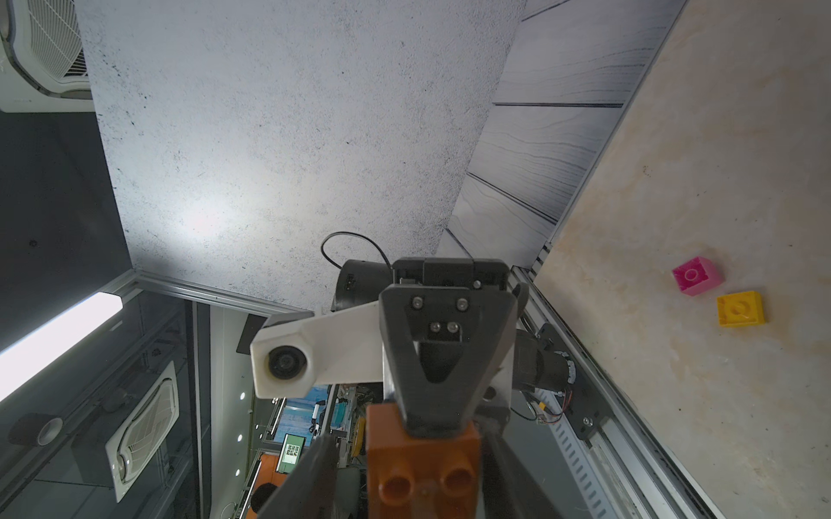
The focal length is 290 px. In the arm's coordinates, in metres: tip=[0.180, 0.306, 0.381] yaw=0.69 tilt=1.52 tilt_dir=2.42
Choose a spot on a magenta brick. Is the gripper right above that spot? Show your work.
Magenta brick: pixel (697, 274)
Going straight down, the gripper lands: right of the picture
Offset right in the picture ≈ 0.016 m, after correcting for the viewing angle (in raw pixels, the point is left of the landing spot)
Offset up in the picture ≈ 0.230 m
Picture right, in the arm's axes = (cos(yaw), sin(yaw)) = (cos(0.69), sin(0.69)) = (0.771, 0.637)
Picture up, in the arm's axes = (-sin(yaw), cos(yaw)) = (-0.637, 0.771)
Move = offset right × picture right + offset up × picture up = 0.016 × (0.771, 0.637) + 0.230 × (-0.637, 0.771) = (-0.134, 0.188) m
Target = tip + move = (0.180, 0.306) + (-0.134, 0.188) = (0.046, 0.494) m
Length of the move = √((-0.134)² + 0.188²) = 0.231 m
Lined up (within 0.02 m)? 0.231 ≥ 0.02, so no
